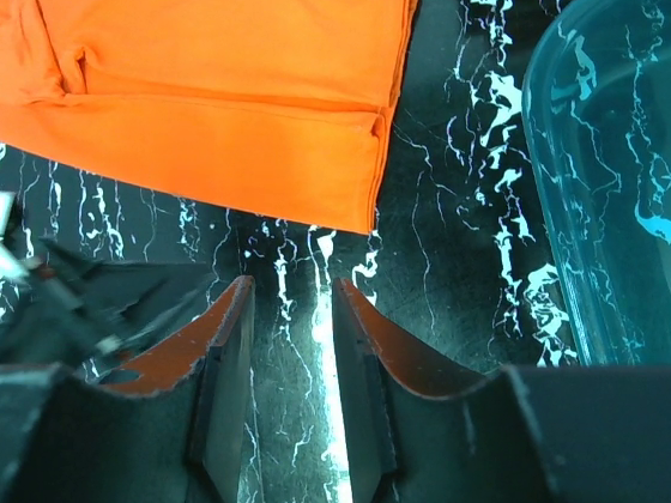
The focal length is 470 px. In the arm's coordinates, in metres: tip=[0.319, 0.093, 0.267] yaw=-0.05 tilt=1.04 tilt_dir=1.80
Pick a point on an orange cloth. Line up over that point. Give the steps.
Orange cloth: at (240, 95)
Where the gripper would land: (429, 279)
Offset right in the image ~ -0.169 m
Offset up in the image ~ 0.179 m
Image right, in the arm's axes = (cos(yaw), sin(yaw)) = (cos(-0.05), sin(-0.05)) = (0.999, -0.050)
Image up, in the arm's axes = (-sin(yaw), cos(yaw)) = (0.050, 0.999)
Move = offset right * image right + offset up * image up = -0.169 * (0.999, -0.050) + 0.179 * (0.050, 0.999) = (-0.160, 0.187) m
Goal = tip + move = (0.319, 0.093) + (-0.160, 0.187) = (0.159, 0.280) m
Length of the move = sqrt((-0.160)**2 + 0.187**2) = 0.246 m
Lined up to begin with (within 0.02 m)? 0.246 >= 0.02, so no
